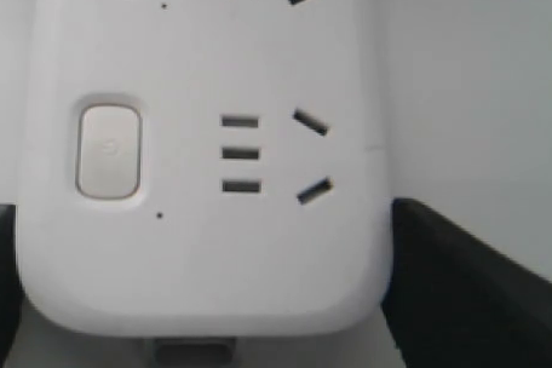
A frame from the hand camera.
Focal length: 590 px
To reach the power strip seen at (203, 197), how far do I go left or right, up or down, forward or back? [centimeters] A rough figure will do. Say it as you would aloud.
zero centimetres to the left; two centimetres up; one centimetre back
